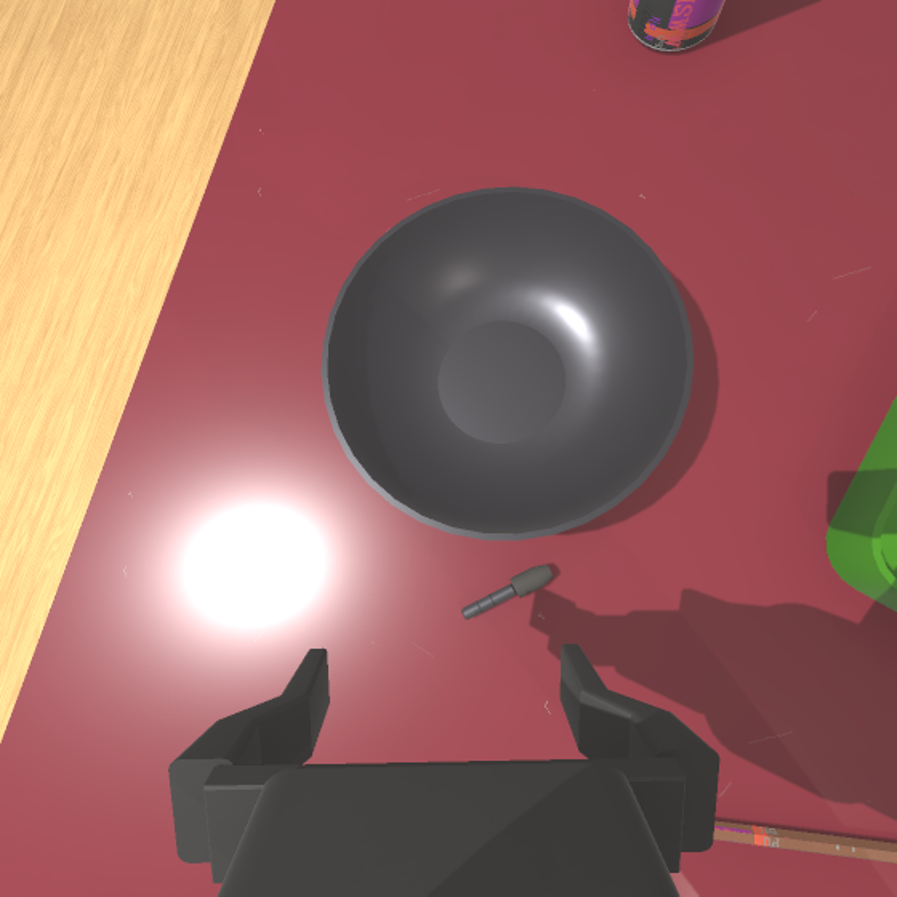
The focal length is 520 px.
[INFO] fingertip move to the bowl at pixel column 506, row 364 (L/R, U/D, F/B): Right by 3.6 cm, up by 9.1 cm and forward by 15.3 cm.
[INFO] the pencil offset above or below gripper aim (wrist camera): Down by 12.2 cm.
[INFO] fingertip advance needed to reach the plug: 10.7 cm.
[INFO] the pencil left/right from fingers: Right by 16.4 cm.
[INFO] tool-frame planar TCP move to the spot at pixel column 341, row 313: Left by 5.1 cm and up by 11.7 cm.
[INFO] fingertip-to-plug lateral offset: Right by 3.8 cm.
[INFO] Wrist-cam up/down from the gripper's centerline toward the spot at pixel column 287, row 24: Up.
